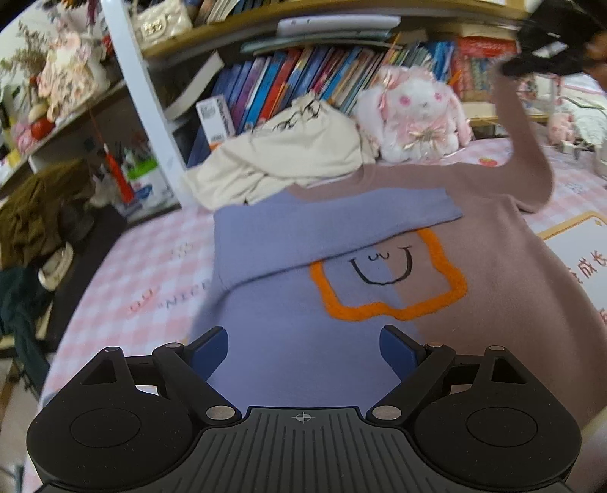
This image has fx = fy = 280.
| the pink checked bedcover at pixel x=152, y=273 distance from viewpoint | 383 mm |
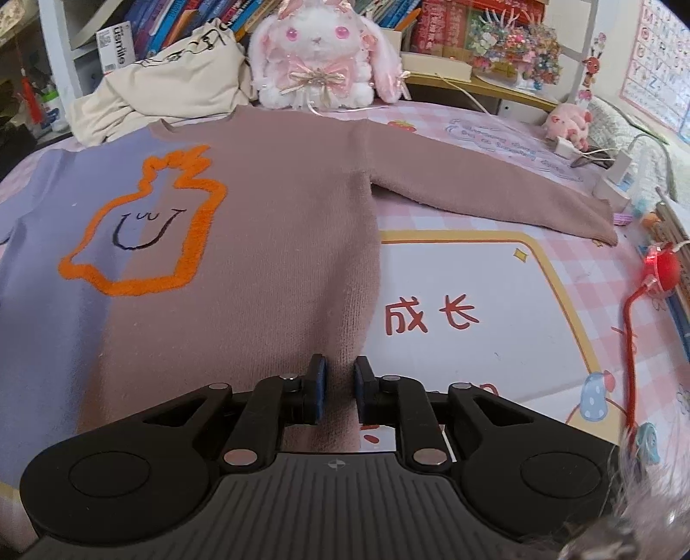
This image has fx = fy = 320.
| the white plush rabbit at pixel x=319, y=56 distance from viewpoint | 330 mm |
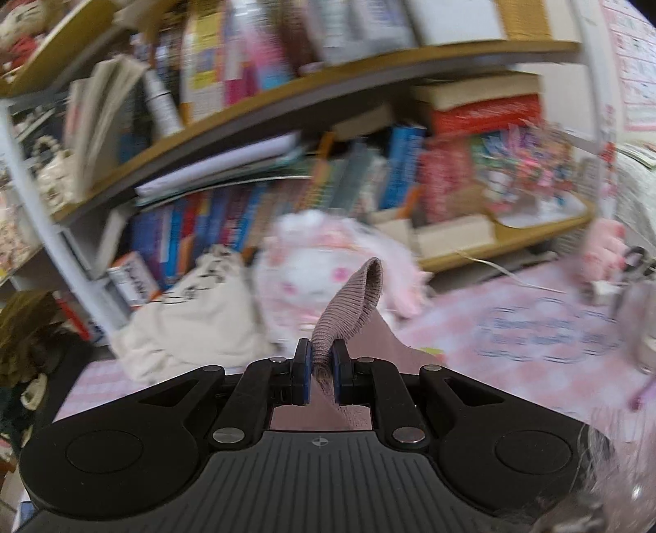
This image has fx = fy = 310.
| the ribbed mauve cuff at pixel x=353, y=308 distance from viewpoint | 151 mm |
